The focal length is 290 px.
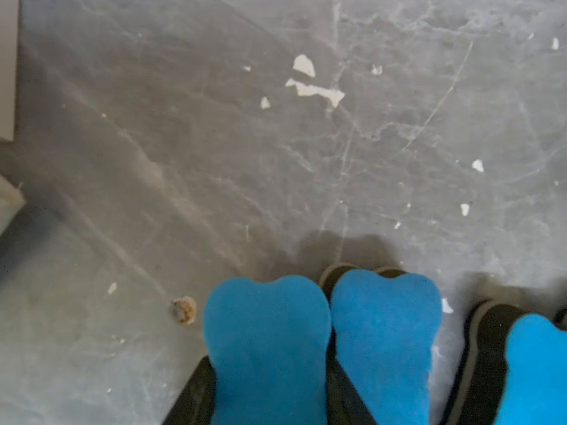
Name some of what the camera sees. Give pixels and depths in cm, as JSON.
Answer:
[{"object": "blue eraser", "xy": [269, 318], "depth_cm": 8.6}]

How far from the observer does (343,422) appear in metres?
0.07

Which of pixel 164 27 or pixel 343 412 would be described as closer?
pixel 343 412

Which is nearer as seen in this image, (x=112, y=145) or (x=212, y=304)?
(x=212, y=304)

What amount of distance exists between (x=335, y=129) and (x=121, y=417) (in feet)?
0.44

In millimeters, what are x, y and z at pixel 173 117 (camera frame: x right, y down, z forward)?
(-44, -35, 111)

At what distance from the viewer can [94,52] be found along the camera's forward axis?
0.11 m

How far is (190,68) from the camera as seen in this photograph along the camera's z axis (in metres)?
0.11

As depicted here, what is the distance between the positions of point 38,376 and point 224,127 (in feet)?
0.38

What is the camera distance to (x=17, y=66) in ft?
0.34

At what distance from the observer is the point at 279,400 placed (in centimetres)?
8.0

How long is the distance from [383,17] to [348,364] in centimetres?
12.7

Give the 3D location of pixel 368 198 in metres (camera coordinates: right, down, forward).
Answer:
(0.034, -0.005, 0.120)

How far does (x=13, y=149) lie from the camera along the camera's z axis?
0.339 ft

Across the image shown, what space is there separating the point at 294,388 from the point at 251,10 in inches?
5.04

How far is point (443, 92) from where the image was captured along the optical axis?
125mm

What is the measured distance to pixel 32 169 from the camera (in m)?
0.10
